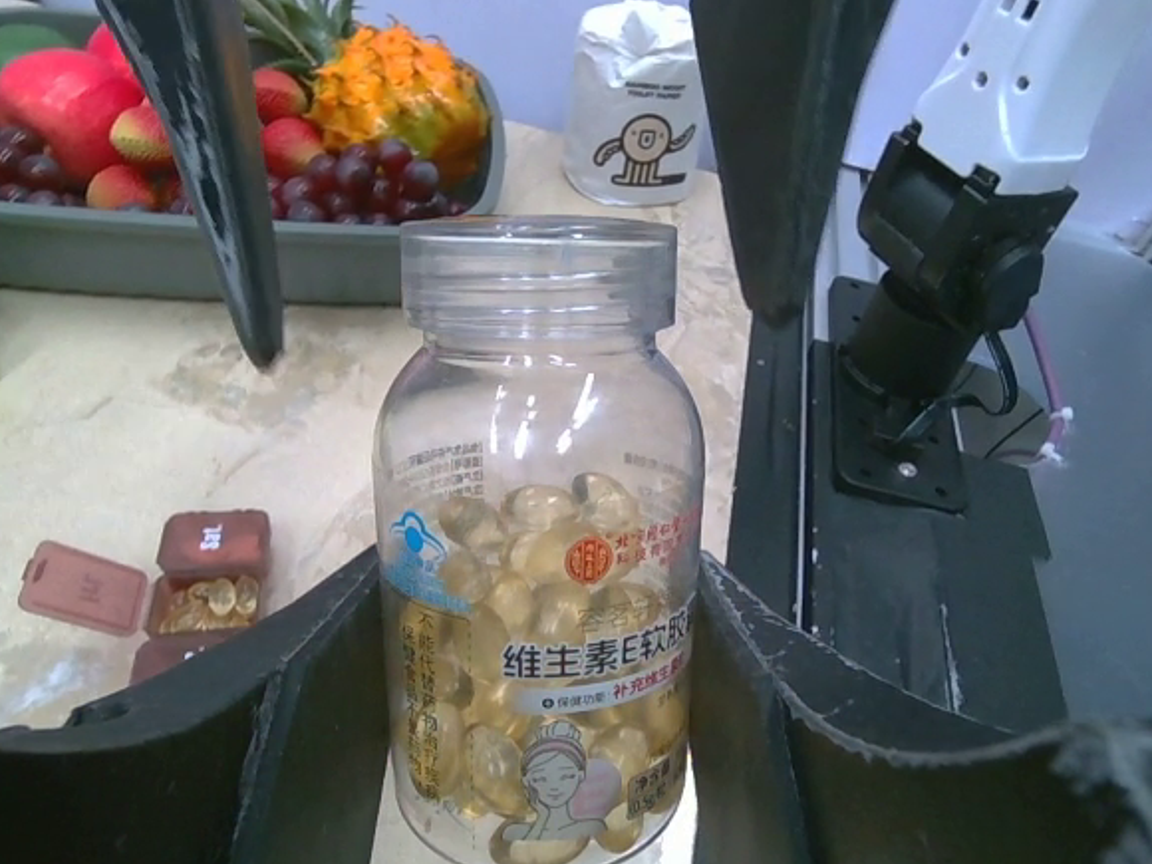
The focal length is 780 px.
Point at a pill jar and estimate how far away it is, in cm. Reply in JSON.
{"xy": [537, 457], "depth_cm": 9.8}
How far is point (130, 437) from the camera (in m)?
0.362
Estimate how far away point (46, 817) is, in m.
0.050
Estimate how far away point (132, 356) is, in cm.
39.8
